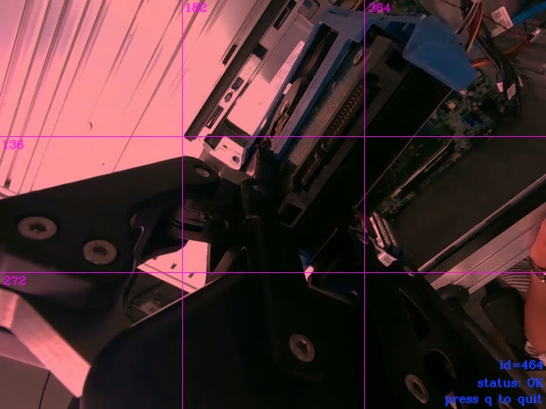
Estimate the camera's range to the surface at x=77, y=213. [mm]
74 mm
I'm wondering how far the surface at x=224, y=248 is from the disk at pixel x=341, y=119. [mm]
57 mm
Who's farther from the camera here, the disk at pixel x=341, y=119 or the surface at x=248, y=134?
The surface at x=248, y=134
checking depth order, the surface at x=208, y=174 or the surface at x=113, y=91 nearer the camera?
The surface at x=208, y=174
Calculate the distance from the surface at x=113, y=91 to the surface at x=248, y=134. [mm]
265 mm
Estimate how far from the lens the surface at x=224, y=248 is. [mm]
111 mm
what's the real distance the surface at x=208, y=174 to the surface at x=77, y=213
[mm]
46 mm
